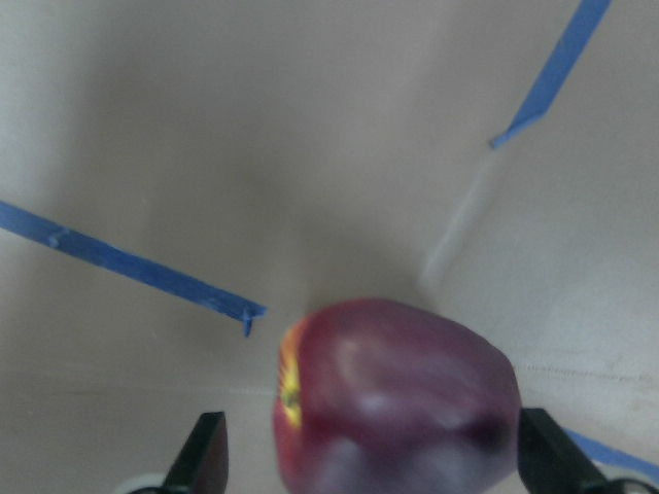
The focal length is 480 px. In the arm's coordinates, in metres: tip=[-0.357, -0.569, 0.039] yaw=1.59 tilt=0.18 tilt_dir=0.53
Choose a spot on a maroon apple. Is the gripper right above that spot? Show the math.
Maroon apple: pixel (396, 401)
Where the gripper would land: (369, 420)
Offset right in the image ≈ 0.007 m
Offset up in the image ≈ 0.010 m
Image right, in the arm's axes = (cos(yaw), sin(yaw)) = (cos(1.59), sin(1.59)) = (-0.019, 1.000)
Image up, in the arm's axes = (-sin(yaw), cos(yaw)) = (-1.000, -0.019)
Move = offset right · image right + offset up · image up = 0.007 · (-0.019, 1.000) + 0.010 · (-1.000, -0.019) = (-0.010, 0.007) m
New position = tip + move = (-0.357, -0.569) + (-0.010, 0.007) = (-0.367, -0.562) m
Distance to move = √((-0.010)² + 0.007²) = 0.012 m
Lined up (within 0.02 m)? 0.012 < 0.02, so yes
